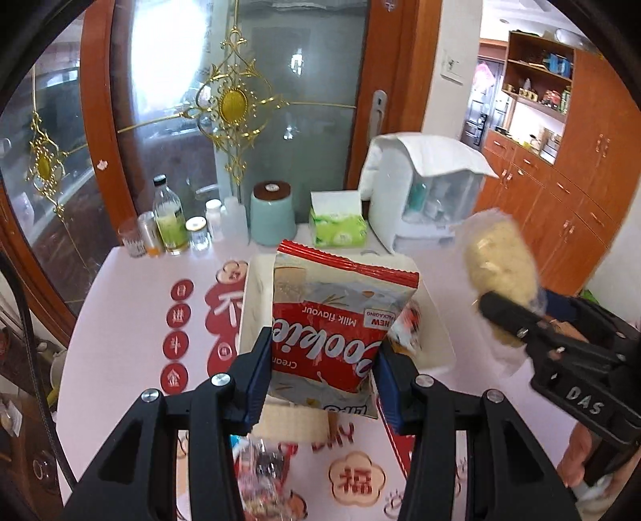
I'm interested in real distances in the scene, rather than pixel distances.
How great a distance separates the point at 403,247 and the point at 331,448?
0.479 metres

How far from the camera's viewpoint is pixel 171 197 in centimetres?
46.8

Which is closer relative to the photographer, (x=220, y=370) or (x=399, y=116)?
(x=220, y=370)

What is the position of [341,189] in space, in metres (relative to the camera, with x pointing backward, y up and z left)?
(-0.666, 0.230, -0.063)

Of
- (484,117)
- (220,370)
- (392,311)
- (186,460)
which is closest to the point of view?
(392,311)

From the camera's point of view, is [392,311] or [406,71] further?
[406,71]

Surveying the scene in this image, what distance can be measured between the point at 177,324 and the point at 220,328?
9.2 centimetres

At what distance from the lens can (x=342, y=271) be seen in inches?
3.81

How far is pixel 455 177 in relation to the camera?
1.553 feet

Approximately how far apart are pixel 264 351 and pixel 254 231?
502mm

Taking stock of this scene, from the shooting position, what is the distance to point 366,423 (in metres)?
0.315

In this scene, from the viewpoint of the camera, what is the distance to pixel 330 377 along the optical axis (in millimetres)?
99

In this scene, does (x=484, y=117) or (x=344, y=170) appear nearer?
(x=344, y=170)

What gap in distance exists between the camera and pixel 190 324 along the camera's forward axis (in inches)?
16.10

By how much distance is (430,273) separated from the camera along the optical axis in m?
0.563

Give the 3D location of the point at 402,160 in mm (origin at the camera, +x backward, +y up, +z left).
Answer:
(-446, 226, -169)

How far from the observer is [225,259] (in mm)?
541

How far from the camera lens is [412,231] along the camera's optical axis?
1.714ft

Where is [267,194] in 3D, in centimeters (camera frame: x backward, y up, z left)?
(-51.2, 16.9, 11.1)

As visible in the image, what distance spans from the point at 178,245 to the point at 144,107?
0.354 meters

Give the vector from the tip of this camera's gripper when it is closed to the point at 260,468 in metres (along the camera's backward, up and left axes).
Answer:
(-0.118, -0.233, 0.079)

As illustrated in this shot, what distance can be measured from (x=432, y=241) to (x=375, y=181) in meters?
0.216

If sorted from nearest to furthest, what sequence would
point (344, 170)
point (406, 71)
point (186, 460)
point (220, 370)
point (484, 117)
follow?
point (186, 460), point (220, 370), point (406, 71), point (344, 170), point (484, 117)

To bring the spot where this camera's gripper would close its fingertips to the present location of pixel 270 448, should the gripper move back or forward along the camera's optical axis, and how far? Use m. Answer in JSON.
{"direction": "forward", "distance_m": 0.146}

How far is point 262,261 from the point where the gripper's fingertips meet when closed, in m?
0.326

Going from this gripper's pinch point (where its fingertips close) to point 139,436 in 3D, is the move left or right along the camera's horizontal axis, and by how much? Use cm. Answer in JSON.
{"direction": "left", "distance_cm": 5.4}

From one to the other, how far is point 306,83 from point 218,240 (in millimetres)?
430
